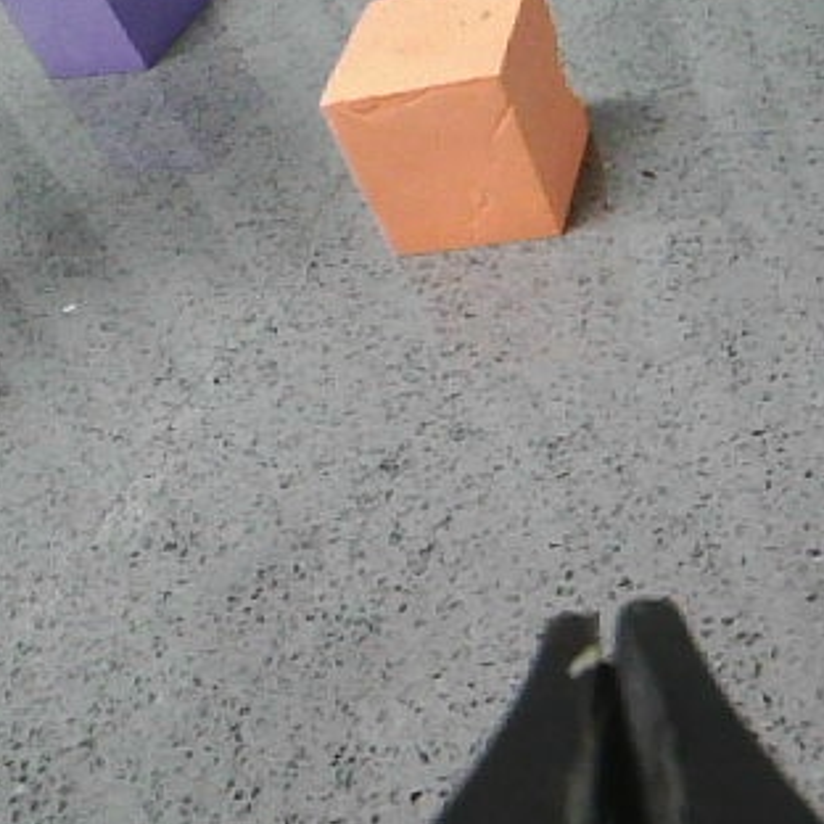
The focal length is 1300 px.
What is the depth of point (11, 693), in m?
0.34
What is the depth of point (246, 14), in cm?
60.5
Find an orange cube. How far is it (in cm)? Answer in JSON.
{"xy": [452, 112], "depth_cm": 38.9}
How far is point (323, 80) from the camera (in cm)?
53.8
